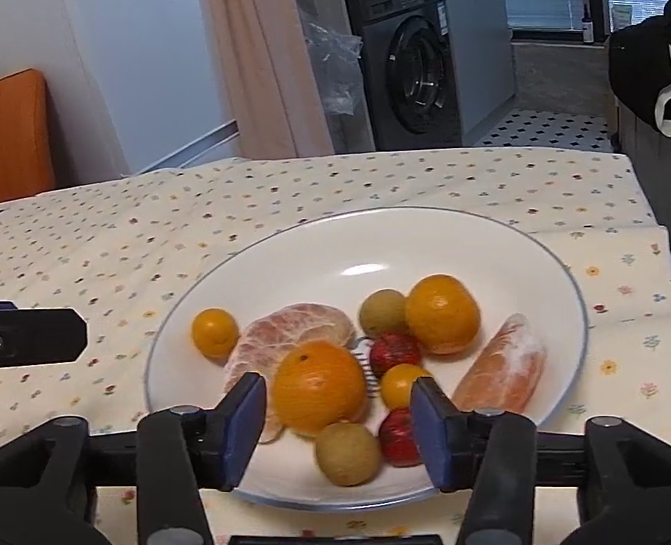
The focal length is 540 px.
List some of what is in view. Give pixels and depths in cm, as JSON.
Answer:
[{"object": "small brown round fruit", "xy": [348, 453], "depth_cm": 19.8}, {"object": "white plate", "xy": [539, 250], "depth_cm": 26.1}]

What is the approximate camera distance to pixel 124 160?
1.068 m

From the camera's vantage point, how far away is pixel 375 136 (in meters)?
1.717

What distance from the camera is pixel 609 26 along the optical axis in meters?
2.159

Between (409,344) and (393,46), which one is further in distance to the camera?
(393,46)

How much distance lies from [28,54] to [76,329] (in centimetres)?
122.4

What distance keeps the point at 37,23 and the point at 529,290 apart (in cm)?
120.4

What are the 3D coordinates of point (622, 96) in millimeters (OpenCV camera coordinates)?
(569, -346, 925)

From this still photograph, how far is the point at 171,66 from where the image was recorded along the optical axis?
3.620ft

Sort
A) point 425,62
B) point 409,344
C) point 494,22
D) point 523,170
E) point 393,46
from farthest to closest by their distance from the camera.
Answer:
point 494,22, point 425,62, point 393,46, point 523,170, point 409,344

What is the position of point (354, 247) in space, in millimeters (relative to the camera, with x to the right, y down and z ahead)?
(11, -15, 322)

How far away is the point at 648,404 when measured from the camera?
0.680 feet

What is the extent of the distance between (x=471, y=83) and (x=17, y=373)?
2219 mm

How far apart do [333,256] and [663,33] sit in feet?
3.081

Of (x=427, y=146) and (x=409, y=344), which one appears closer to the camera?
(x=409, y=344)

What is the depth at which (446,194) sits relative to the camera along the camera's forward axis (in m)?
0.413

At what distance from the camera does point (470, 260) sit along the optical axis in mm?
290

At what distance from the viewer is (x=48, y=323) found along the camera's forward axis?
6.60 inches
